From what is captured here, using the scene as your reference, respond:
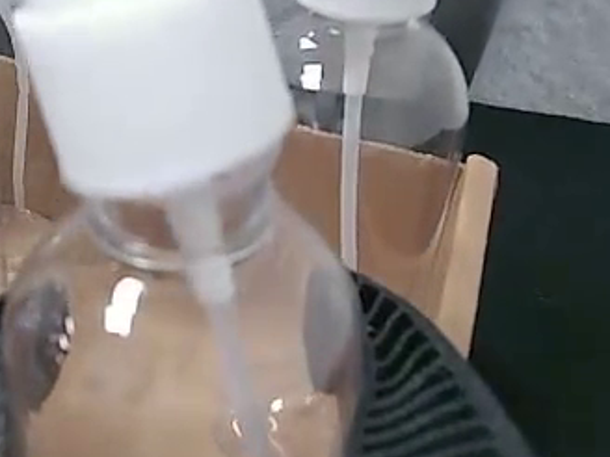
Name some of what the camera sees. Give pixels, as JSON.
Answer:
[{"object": "held bottle", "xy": [155, 359]}]

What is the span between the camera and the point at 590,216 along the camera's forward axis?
262 millimetres

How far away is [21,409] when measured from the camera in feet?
0.33

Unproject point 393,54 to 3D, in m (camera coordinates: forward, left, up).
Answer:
(0.130, -0.014, 0.027)

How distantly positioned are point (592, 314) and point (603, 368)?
0.02 metres

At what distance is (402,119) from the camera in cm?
13.8

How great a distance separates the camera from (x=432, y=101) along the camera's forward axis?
0.459 ft

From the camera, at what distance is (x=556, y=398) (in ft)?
0.69

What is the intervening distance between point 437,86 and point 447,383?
0.06m

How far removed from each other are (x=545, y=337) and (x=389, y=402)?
0.13m

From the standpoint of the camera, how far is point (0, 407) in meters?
0.10

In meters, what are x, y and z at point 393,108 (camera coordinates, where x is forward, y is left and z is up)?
(0.136, -0.014, 0.019)

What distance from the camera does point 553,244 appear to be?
0.823ft

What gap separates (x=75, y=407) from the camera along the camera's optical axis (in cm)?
9.7

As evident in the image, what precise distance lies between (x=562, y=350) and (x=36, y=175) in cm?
13.8
